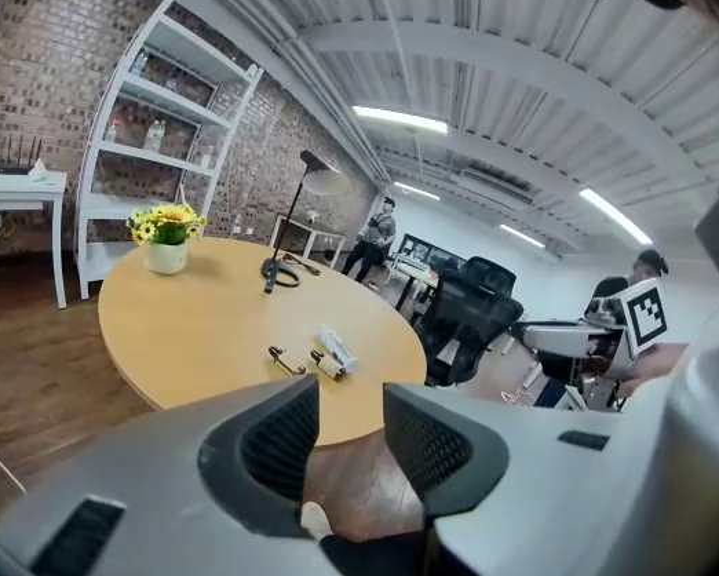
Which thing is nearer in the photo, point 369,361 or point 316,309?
point 369,361

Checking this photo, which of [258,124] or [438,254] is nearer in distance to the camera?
[258,124]

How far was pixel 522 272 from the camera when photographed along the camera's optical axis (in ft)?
14.998

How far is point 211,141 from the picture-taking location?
1.603 m

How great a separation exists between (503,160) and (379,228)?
7.131ft

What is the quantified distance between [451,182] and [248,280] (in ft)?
16.297

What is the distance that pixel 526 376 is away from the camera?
2.930 m

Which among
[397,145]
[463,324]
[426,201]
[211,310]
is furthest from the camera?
[426,201]

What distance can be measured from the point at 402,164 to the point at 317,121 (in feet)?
7.945

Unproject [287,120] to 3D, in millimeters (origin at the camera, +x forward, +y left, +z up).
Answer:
(2285, 998, 2322)

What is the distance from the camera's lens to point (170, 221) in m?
0.382

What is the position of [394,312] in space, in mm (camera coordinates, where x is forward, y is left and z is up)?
(918, -156, -108)

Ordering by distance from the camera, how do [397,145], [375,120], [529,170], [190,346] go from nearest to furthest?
[190,346] → [529,170] → [375,120] → [397,145]

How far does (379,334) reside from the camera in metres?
0.666

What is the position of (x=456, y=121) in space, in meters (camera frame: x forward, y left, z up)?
(2.340, -1.435, 2.378)

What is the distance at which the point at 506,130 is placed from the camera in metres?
1.986

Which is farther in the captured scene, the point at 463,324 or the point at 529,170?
the point at 529,170

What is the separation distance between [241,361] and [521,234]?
19.922 ft

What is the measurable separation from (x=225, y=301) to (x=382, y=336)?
18.37 inches

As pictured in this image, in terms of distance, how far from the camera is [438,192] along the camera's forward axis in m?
4.900

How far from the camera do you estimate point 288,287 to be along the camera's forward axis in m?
0.708

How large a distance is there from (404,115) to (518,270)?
4.737 meters

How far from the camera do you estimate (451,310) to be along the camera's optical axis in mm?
1229
